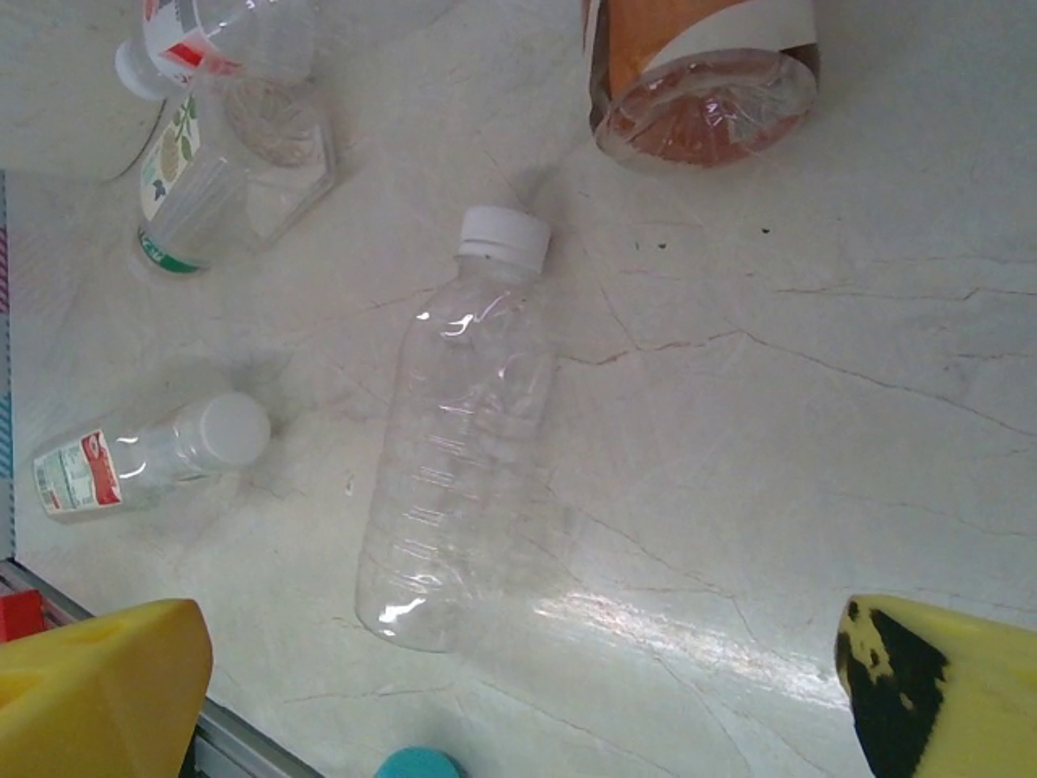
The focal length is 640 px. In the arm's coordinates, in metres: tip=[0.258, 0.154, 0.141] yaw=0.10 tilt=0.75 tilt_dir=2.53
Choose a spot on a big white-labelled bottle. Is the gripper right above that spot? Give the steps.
Big white-labelled bottle: pixel (256, 39)
Where the gripper would land: (760, 500)
Offset right in the image ≈ -0.196 m
Offset up in the image ≈ 0.192 m
Image right, in the arm's axes = (cos(yaw), sin(yaw)) = (cos(0.10), sin(0.10)) = (0.995, 0.100)
Image up, in the arm's axes = (-sin(yaw), cos(yaw)) = (-0.100, 0.995)
Move = offset right × image right + offset up × image up = -0.196 × (0.995, 0.100) + 0.192 × (-0.100, 0.995) = (-0.214, 0.171) m
Goal = tip + move = (0.258, 0.154) + (-0.214, 0.171) = (0.044, 0.325) m
Length of the move = √((-0.214)² + 0.171²) = 0.274 m
Lined up (within 0.02 m)? 0.274 ≥ 0.02, so no
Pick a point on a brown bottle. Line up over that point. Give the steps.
Brown bottle: pixel (700, 81)
Where the gripper would land: (760, 500)
Offset right in the image ≈ 0.003 m
Offset up in the image ≈ 0.109 m
Image right, in the arm's axes = (cos(yaw), sin(yaw)) = (cos(0.10), sin(0.10)) = (0.995, 0.100)
Image up, in the arm's axes = (-sin(yaw), cos(yaw)) = (-0.100, 0.995)
Move = offset right × image right + offset up × image up = 0.003 × (0.995, 0.100) + 0.109 × (-0.100, 0.995) = (-0.008, 0.109) m
Goal = tip + move = (0.258, 0.154) + (-0.008, 0.109) = (0.250, 0.263) m
Length of the move = √((-0.008)² + 0.109²) = 0.109 m
Lined up before the move (within 0.02 m)? 0.109 ≥ 0.02, so no
